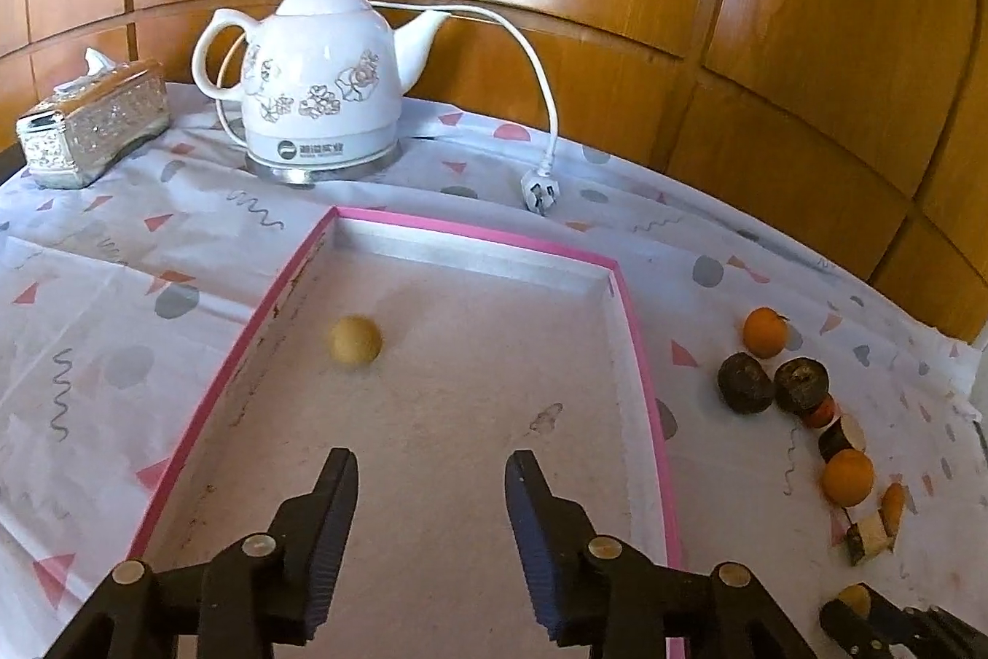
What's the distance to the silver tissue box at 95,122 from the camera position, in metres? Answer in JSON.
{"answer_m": 0.33}
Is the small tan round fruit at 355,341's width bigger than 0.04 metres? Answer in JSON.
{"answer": false}
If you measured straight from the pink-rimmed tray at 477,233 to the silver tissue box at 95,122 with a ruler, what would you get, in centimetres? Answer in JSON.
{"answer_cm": 42}
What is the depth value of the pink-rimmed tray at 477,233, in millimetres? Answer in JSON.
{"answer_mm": 273}
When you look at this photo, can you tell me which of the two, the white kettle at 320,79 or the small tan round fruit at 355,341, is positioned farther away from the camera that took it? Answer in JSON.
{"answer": "white kettle"}
